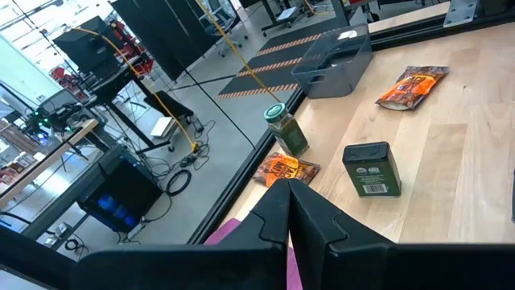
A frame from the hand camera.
The green-lidded jar at (x=283, y=125) — how wide is it in reality?
[1] 4.7 cm
[2] 8.5 cm

[1]

distance camera the green-lidded jar at (x=283, y=125)
[1] 104.9 cm
[2] 226.9 cm
[3] 490.9 cm
[4] 48.5 cm

[4]

So how long's the green-lidded jar at (x=283, y=125)?
[1] 33.8 cm
[2] 19.7 cm
[3] 11.5 cm
[4] 57.9 cm

[3]

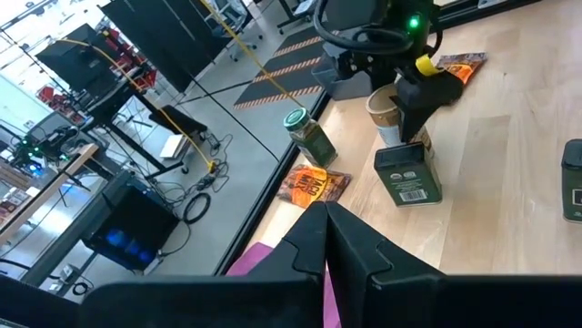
distance camera the green lid
[1] 12.3 cm
[2] 24.2 cm
[3] 47.7 cm

[3]

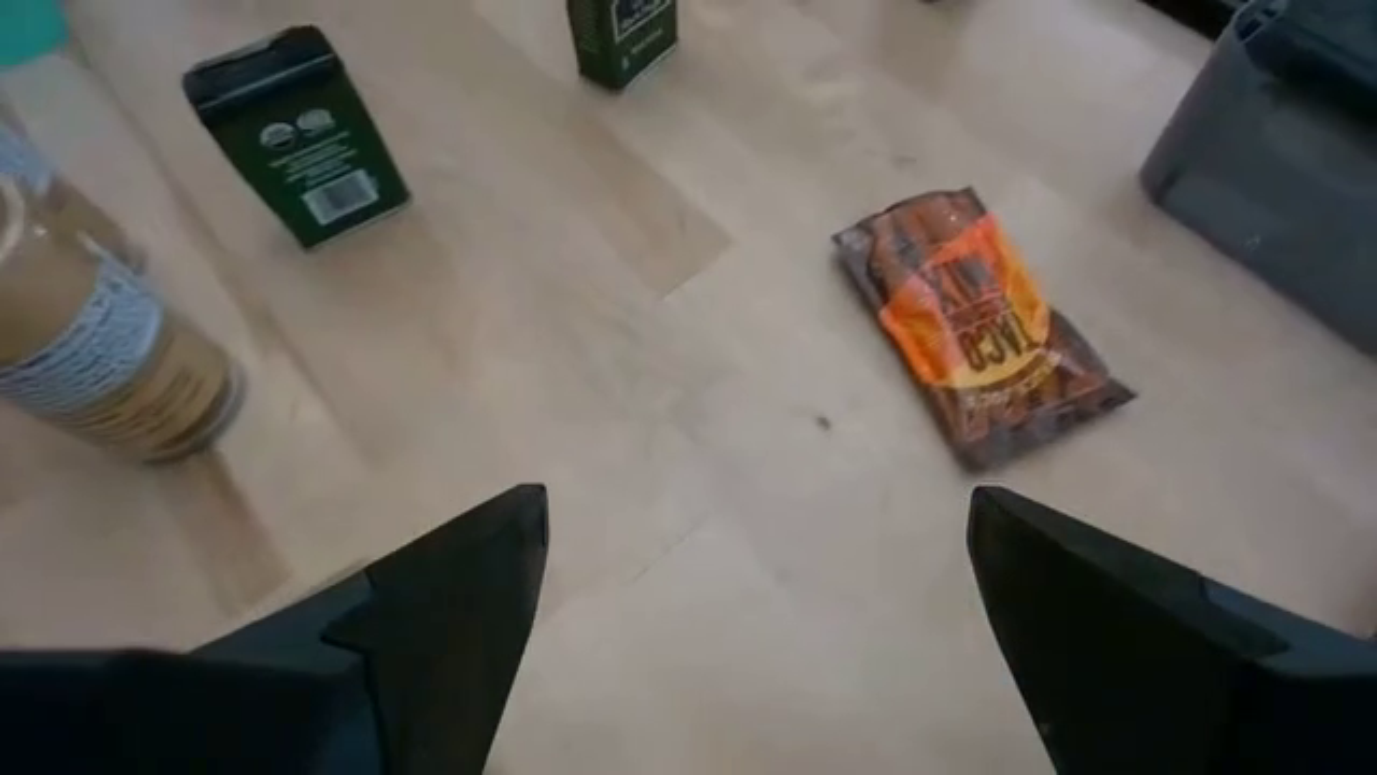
distance camera the shiny orange packet
[1] 29.0 cm
[2] 17.7 cm

[1]

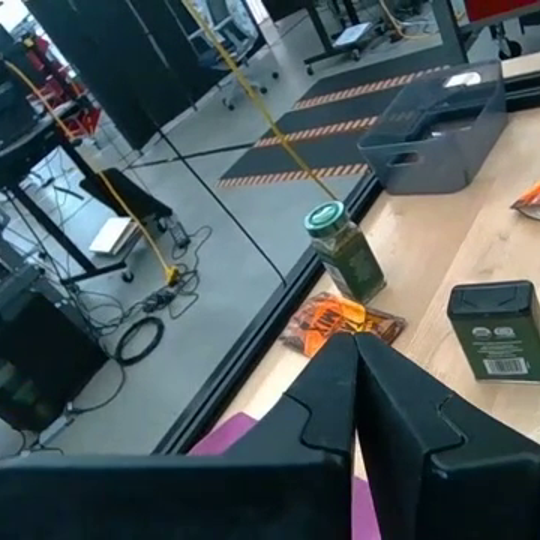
distance camera the green-lidded jar at (x=338, y=240)
[1] 29.0 cm
[2] 81.8 cm
[3] 48.7 cm

[3]

